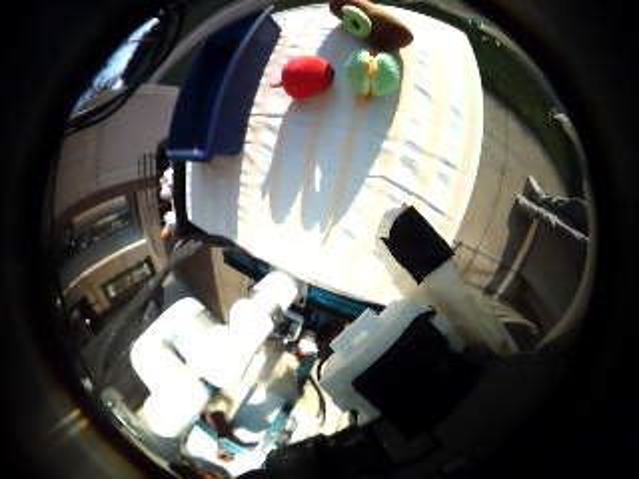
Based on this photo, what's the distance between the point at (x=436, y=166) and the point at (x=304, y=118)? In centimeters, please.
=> 23.7cm.
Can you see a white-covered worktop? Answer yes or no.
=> Yes.
